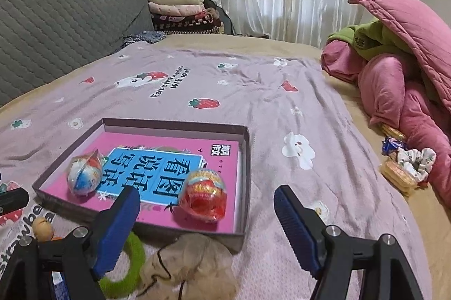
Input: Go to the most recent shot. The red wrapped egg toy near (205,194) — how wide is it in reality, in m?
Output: About 0.05m, judging by the image.
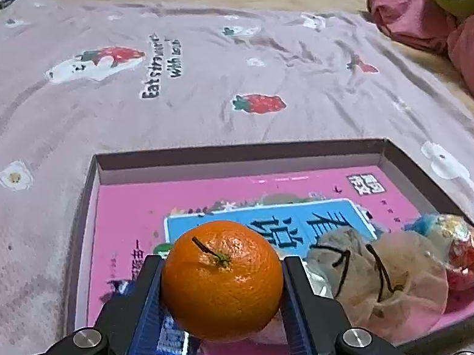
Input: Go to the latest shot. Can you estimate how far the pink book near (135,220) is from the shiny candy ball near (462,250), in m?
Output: 0.25m
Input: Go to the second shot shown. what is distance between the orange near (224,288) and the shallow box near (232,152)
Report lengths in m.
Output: Somewhere around 0.26m.
